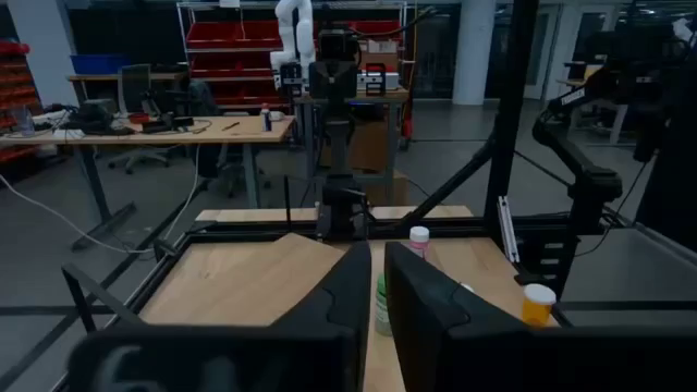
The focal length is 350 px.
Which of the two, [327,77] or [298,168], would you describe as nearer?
[327,77]

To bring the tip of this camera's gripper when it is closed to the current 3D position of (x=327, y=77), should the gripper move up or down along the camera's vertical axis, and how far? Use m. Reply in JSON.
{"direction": "up", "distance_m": 0.218}

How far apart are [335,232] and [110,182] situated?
329.5 cm

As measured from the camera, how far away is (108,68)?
3.286 metres

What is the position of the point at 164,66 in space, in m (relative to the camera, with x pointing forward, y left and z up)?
(3.509, 1.865, 1.325)

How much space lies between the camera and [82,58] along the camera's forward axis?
3240mm

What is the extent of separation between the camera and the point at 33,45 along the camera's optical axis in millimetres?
3146

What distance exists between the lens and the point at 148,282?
66.7cm

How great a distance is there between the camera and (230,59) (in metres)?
3.546

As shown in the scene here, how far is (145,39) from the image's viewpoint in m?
3.447

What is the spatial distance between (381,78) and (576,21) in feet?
13.251

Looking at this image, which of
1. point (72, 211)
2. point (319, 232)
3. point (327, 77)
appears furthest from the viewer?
point (72, 211)

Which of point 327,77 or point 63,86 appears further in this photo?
point 63,86

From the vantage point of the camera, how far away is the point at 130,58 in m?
3.455

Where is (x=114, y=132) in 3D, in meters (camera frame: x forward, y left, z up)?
(2.051, 1.386, 0.392)

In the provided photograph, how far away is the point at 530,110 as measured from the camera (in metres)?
5.172

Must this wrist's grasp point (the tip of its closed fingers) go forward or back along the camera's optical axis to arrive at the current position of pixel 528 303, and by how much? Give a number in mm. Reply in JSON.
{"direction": "forward", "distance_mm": 448}

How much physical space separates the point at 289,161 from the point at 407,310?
11.957ft

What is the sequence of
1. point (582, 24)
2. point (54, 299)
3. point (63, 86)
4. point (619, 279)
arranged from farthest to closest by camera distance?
point (582, 24) > point (63, 86) > point (619, 279) > point (54, 299)

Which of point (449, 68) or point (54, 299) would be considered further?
point (449, 68)

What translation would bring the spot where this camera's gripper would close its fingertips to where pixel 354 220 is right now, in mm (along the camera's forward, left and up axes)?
(752, 1, -33)

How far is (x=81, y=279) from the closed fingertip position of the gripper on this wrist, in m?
0.455

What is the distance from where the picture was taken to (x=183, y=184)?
10.510ft

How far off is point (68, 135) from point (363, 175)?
182.9cm

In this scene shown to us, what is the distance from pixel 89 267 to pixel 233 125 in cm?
119.9

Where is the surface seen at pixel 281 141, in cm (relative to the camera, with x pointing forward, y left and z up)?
(203.9, 40.1, 33.5)

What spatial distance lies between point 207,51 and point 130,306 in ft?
11.367
